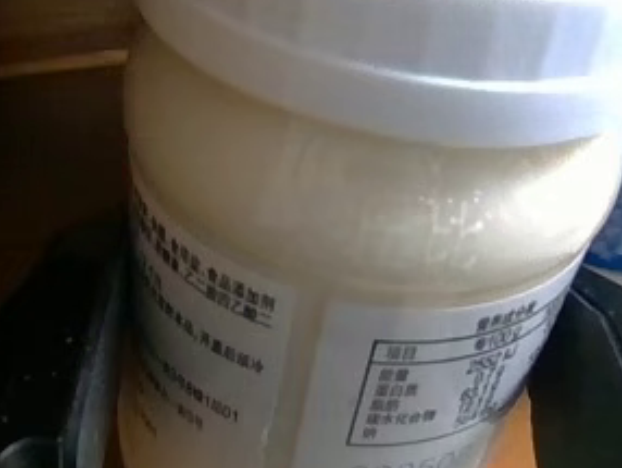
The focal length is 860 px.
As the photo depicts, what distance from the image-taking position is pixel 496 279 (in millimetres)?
76

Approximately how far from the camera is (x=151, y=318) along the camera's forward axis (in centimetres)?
8.9

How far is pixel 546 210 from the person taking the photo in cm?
7.4

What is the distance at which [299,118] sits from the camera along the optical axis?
0.068m

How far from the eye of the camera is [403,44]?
0.202ft

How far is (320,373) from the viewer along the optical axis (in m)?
0.081

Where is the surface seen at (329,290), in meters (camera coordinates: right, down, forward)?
(0.001, 0.005, 0.075)

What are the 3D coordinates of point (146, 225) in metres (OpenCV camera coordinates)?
(-0.016, -0.001, 0.083)

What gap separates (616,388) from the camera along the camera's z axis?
84 mm

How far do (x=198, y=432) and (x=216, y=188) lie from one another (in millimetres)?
32

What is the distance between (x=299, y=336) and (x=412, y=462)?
0.023 meters

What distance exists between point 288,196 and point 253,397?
0.024m

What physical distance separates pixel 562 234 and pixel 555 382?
0.028 meters

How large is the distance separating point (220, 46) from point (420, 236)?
0.023 metres

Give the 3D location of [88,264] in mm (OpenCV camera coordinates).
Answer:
(-23, 3, 89)

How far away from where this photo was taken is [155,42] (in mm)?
75

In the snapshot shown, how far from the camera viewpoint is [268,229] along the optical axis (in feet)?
0.238

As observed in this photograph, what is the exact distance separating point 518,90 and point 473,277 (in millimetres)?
18
